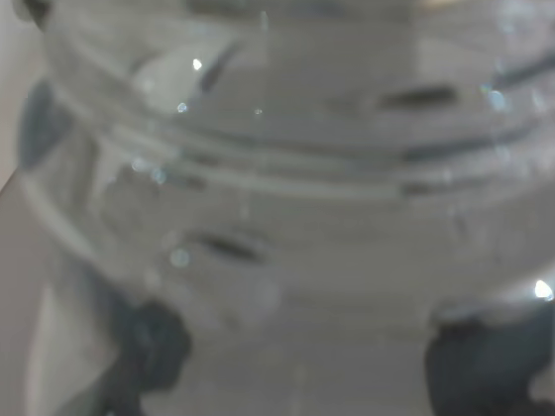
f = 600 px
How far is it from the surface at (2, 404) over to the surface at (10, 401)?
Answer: 0.006 meters
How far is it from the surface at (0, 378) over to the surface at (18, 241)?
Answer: 0.099 meters
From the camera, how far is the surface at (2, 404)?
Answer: 0.422 meters
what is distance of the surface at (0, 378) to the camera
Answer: 0.421 meters
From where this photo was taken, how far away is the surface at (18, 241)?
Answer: 0.406 meters
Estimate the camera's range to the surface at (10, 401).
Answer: 0.422 meters
